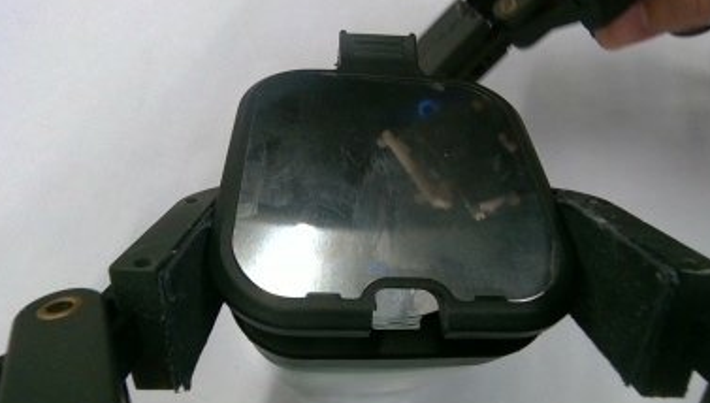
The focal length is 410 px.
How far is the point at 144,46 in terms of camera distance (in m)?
0.228

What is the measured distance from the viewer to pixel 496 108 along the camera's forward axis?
0.330ft

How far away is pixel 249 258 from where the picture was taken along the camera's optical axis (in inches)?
3.00

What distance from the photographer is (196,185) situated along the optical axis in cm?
19.0

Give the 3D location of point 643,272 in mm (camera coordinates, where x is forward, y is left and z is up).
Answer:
(70, -49, -12)

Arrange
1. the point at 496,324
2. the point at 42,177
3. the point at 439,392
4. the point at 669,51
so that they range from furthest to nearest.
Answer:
the point at 669,51 > the point at 42,177 > the point at 439,392 > the point at 496,324

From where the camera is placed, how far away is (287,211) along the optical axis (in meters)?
0.082

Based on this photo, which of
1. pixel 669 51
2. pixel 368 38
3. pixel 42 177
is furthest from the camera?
pixel 669 51

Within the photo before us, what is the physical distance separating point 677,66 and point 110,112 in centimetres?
32.7

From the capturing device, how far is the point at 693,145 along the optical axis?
8.96 inches

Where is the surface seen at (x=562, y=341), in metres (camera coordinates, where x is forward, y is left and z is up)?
(0.172, -0.087, -0.059)

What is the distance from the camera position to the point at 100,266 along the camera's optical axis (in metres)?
0.168

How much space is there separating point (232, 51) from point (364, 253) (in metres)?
0.194

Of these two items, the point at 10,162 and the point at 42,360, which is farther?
the point at 10,162

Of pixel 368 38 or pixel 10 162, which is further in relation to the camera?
pixel 10 162

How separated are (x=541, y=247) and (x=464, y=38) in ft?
0.299

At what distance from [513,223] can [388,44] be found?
0.222 ft

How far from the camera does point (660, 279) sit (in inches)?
2.62

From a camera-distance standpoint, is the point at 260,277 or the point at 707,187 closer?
the point at 260,277

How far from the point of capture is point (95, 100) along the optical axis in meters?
0.207

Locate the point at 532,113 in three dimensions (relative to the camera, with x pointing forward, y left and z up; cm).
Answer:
(22.9, -9.8, 4.9)

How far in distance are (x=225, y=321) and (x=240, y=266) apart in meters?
0.098

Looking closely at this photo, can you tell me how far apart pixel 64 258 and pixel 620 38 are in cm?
23.0
